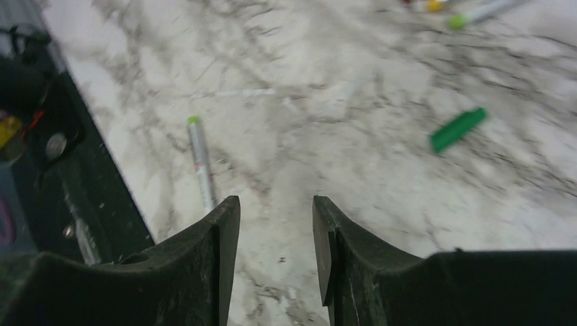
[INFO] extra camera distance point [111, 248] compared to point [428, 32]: 53 mm
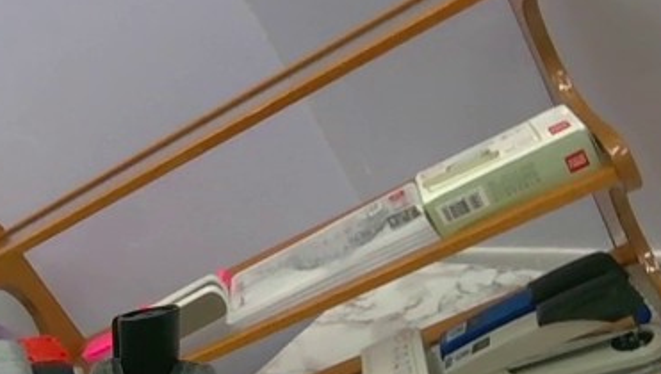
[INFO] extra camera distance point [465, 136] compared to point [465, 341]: 171 mm
